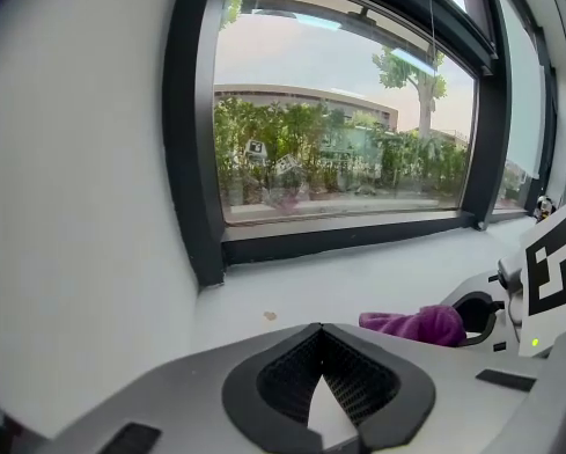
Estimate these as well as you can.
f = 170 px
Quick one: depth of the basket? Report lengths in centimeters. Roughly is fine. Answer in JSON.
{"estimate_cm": null}

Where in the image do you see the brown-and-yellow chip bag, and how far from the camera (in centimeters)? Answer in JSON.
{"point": null, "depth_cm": null}

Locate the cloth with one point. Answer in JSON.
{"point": [417, 323]}

